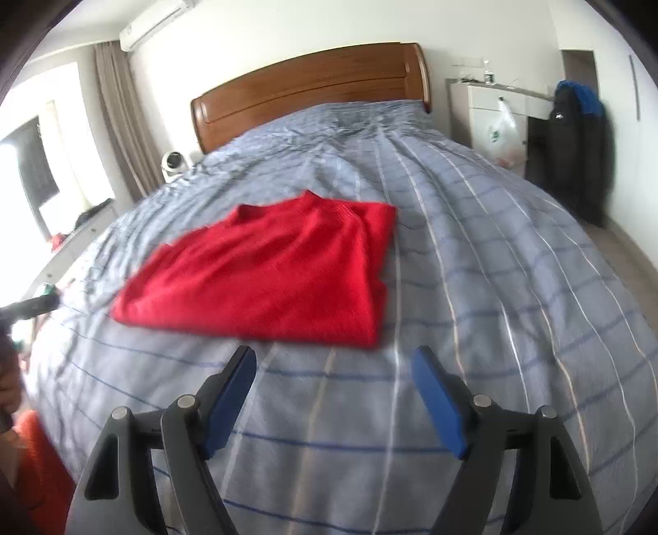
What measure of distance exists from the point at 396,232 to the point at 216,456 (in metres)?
0.291

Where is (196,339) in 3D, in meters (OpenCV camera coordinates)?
(-0.130, 0.054, 0.215)

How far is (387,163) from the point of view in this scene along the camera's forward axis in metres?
0.492

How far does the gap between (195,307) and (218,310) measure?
0.031 metres

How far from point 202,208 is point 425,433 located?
625 mm

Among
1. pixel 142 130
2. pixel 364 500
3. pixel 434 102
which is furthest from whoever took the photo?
pixel 142 130

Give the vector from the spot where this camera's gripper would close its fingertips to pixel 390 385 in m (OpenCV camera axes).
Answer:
(0.038, 0.033, 0.031)

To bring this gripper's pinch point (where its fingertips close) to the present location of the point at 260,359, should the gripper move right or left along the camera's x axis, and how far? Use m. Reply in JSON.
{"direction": "left", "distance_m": 0.058}

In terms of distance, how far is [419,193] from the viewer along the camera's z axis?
1.153 ft

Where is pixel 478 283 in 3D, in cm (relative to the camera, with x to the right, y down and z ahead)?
(13.2, 0.1, 20.3)

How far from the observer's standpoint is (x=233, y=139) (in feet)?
5.343

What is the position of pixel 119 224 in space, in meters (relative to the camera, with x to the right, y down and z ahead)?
(-0.882, -0.242, 0.756)

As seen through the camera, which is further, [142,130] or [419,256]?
[142,130]

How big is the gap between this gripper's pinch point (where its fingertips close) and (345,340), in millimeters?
61

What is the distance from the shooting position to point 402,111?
3.679 feet

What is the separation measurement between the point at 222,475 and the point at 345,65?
6.340 feet

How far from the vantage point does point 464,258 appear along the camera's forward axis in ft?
0.750

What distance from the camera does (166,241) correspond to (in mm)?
442

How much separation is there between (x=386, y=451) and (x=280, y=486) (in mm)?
69

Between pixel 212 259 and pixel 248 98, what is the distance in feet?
5.900

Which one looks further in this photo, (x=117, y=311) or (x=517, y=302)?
(x=117, y=311)

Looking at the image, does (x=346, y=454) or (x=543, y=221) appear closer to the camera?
(x=346, y=454)

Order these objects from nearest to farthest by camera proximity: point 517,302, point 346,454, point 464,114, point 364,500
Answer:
point 364,500 → point 346,454 → point 517,302 → point 464,114

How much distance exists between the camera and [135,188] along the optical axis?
1.785 metres

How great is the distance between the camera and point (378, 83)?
1280 mm

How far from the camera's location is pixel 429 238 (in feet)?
0.913

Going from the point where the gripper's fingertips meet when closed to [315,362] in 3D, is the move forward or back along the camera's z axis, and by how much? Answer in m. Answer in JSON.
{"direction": "forward", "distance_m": 0.054}
